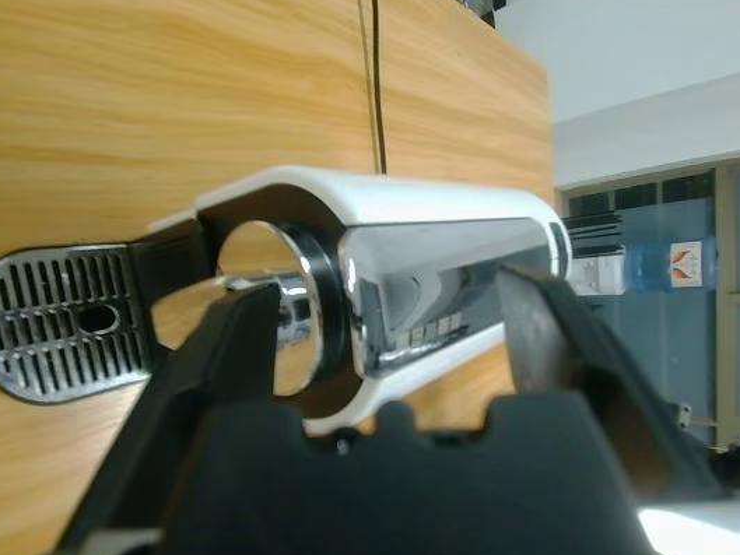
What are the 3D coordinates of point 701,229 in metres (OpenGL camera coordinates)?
(1.822, 0.261, -2.262)

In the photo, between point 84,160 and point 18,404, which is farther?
point 84,160

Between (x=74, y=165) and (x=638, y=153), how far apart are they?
2.289 meters

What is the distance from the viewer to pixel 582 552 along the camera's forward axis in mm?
40

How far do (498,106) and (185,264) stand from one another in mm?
656

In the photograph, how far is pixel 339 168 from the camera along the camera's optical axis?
426mm

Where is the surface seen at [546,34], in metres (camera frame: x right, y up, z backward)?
(0.881, 1.212, -2.149)

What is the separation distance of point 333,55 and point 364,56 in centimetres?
4.9

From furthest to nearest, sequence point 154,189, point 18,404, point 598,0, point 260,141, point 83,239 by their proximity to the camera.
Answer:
1. point 598,0
2. point 260,141
3. point 154,189
4. point 83,239
5. point 18,404

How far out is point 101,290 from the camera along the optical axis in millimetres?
239

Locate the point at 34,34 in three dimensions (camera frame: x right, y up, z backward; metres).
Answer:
(-0.191, 0.139, -0.245)

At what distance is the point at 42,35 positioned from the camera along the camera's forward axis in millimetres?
248

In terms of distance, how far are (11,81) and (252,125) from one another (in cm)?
15.6

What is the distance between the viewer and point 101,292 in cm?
23.9

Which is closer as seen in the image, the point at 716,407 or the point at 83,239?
the point at 83,239

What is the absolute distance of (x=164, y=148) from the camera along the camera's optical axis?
0.297m

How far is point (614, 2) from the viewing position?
6.407 feet

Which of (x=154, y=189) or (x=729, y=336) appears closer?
(x=154, y=189)

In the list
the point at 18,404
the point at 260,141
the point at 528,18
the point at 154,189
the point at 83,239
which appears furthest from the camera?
the point at 528,18

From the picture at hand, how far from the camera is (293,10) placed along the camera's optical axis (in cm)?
39.1

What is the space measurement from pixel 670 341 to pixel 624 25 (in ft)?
5.672

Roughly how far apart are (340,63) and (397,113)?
96 millimetres

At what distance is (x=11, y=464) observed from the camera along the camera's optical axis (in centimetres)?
22.1
